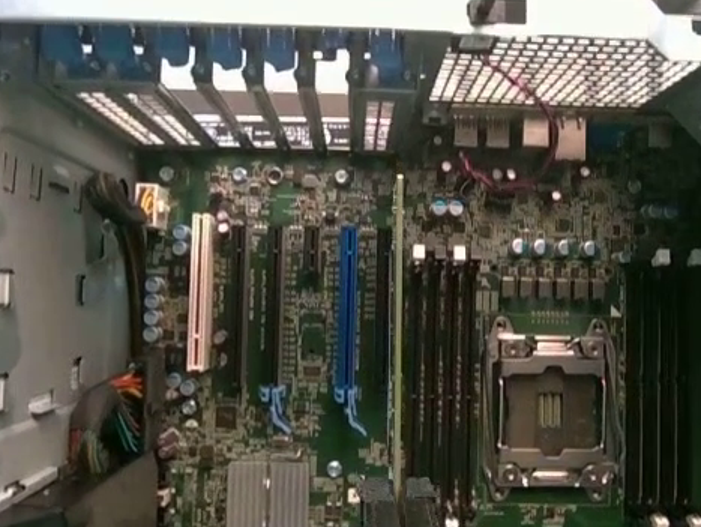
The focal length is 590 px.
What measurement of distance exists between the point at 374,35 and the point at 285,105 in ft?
0.194

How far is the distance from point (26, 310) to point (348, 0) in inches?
6.67

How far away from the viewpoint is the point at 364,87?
0.235 metres

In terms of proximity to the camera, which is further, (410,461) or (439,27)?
(410,461)

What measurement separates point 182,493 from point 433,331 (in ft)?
0.552

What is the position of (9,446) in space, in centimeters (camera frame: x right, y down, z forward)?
(-12.8, 6.9, 22.4)

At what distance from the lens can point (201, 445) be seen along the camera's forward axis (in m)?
0.334

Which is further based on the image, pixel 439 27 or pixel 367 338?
pixel 367 338

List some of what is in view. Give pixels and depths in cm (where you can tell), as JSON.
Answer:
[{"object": "motherboard", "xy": [580, 210], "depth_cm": 34.1}, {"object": "ram", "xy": [400, 323]}]

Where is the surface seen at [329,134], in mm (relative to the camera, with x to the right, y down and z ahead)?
(-11, -67, 308)

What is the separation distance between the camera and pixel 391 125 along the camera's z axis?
0.284 m

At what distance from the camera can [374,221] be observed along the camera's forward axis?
34.1 cm

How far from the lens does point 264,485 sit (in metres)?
0.324

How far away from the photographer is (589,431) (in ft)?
1.082

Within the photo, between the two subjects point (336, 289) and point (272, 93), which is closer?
point (272, 93)

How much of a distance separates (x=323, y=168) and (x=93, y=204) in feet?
0.412

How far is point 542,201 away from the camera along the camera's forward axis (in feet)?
1.118

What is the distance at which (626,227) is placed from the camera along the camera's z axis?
1.114ft
